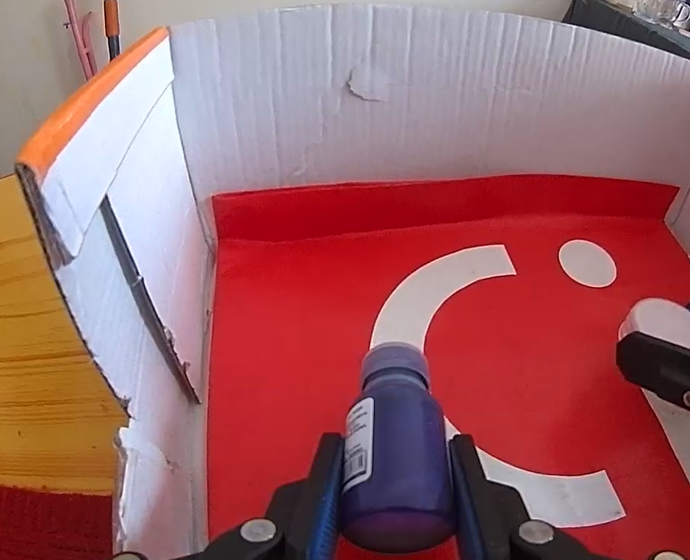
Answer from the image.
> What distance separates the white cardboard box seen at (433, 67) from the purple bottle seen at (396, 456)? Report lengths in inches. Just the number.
5.8
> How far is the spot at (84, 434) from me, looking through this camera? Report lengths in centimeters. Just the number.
15.0
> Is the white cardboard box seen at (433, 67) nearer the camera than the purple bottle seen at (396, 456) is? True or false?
False
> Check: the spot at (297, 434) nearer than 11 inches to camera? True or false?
True
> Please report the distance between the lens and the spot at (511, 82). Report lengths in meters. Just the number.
0.171
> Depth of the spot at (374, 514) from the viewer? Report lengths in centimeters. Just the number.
8.6
